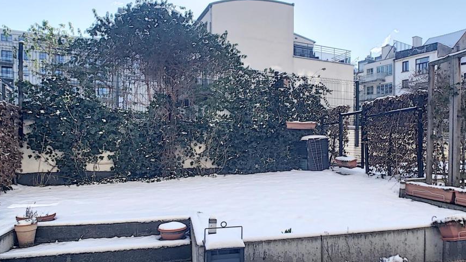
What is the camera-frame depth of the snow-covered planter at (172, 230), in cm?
333.0
